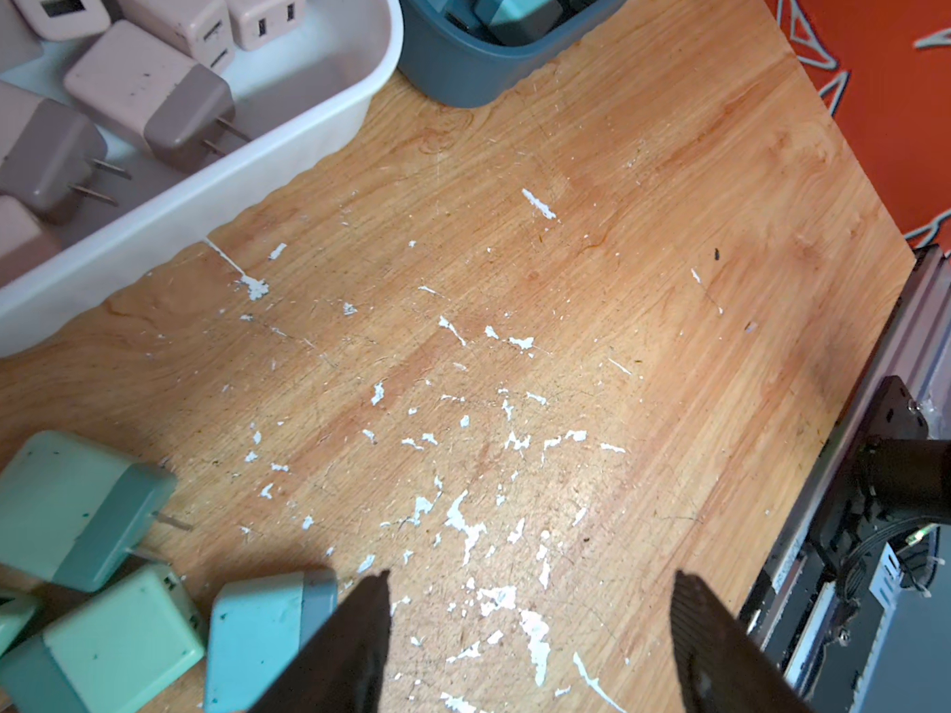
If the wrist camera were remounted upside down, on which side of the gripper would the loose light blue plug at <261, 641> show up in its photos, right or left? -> right
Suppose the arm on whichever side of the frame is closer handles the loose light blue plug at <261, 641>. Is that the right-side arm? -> no
